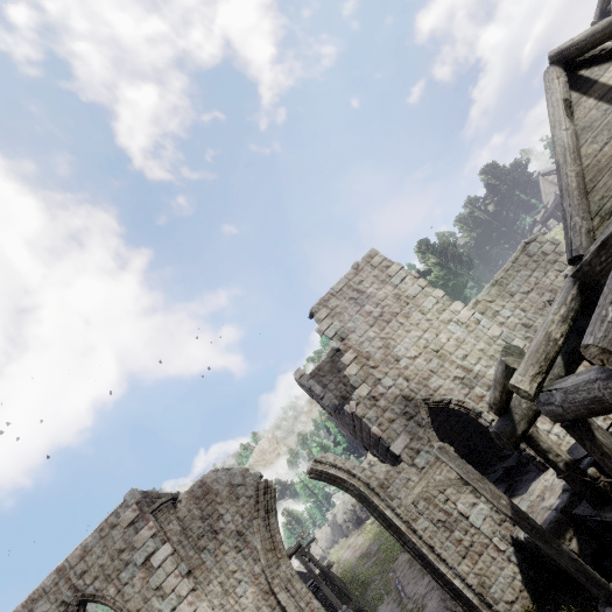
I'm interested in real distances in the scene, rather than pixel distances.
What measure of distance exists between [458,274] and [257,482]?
44955mm

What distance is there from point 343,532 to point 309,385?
51070 mm

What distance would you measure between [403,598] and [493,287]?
1505 cm

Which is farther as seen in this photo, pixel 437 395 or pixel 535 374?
pixel 437 395

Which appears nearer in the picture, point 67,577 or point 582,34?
point 582,34

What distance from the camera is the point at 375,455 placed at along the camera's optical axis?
17.2 metres

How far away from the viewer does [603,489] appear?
256 inches

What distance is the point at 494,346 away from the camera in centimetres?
1358

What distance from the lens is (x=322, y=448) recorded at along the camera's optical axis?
7230cm

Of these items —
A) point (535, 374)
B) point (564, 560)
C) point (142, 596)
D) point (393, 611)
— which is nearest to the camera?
point (535, 374)

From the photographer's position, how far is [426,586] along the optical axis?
636 inches

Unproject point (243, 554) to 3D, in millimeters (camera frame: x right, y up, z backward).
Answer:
(-1977, -7844, -11634)

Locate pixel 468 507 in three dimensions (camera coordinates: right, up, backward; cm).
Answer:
(495, -616, -1132)

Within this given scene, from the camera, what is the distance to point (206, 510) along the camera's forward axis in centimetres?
1241

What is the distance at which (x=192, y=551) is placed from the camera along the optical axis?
11.7 meters

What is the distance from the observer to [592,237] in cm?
681

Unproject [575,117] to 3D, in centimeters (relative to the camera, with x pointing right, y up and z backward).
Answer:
(592, 414, -830)

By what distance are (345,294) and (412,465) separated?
22.7 ft

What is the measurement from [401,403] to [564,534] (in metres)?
5.48

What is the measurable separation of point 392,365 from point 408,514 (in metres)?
4.86

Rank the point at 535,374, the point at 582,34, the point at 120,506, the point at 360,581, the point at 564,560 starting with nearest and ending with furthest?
the point at 535,374
the point at 564,560
the point at 582,34
the point at 120,506
the point at 360,581

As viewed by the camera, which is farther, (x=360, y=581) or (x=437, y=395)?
(x=360, y=581)

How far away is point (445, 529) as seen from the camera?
1116 centimetres
